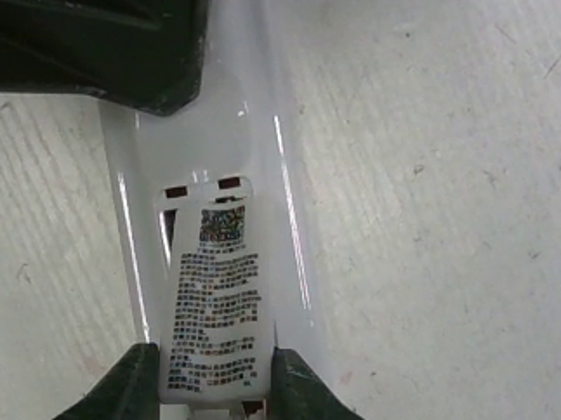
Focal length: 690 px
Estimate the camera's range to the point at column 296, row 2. approx. 7.7 inches
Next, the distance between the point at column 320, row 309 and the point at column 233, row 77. approx. 2.7 inches
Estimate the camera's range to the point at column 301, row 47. approx. 7.6 inches
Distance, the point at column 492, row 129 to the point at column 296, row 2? approx. 2.5 inches
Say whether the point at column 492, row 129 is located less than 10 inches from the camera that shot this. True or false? true
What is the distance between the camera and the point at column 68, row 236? approx. 7.5 inches
